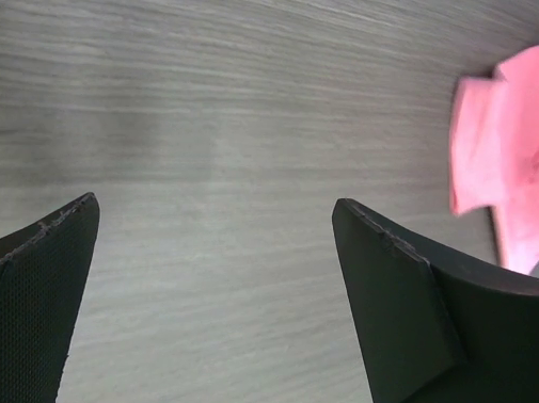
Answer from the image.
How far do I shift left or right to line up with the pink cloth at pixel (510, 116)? 24.9 centimetres right
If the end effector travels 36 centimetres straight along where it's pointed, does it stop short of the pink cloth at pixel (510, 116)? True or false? False
